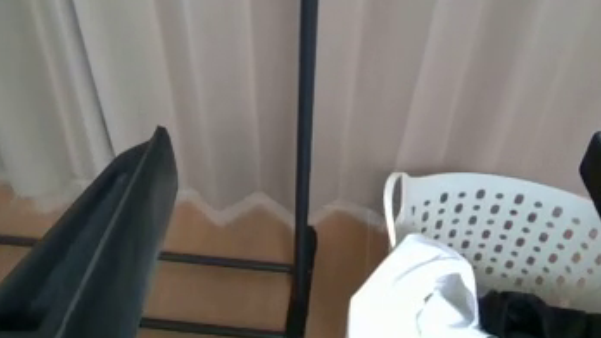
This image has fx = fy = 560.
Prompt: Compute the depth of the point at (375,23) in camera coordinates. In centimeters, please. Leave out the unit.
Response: 103.7

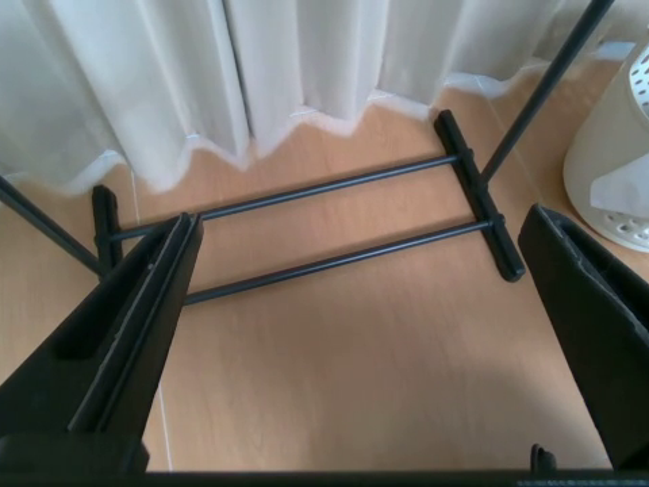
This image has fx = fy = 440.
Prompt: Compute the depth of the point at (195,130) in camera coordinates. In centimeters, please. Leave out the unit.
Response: 93.2

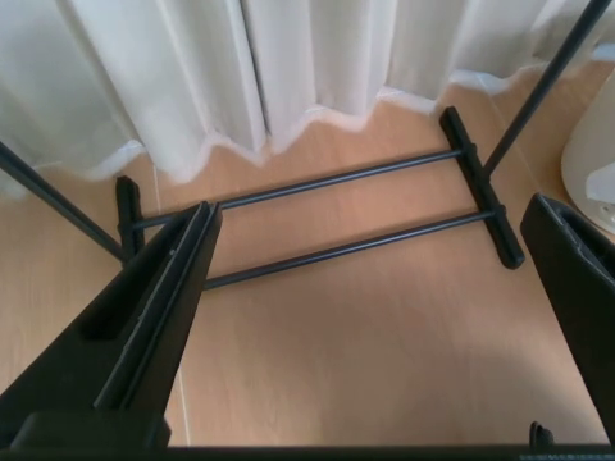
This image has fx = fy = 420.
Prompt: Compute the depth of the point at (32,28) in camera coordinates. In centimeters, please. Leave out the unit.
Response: 65.2

